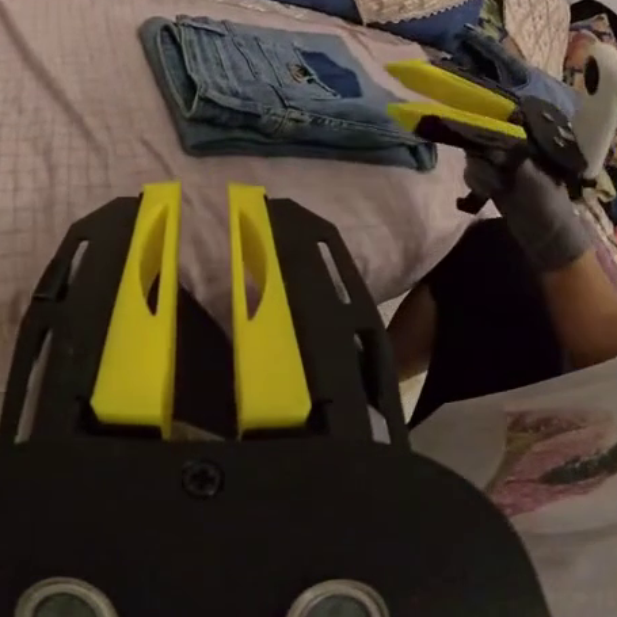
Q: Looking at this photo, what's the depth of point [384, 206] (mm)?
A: 681 millimetres
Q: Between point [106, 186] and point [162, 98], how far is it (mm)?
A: 207 millimetres
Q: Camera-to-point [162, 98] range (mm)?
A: 486 millimetres
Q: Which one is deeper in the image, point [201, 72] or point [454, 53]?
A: Point [454, 53]
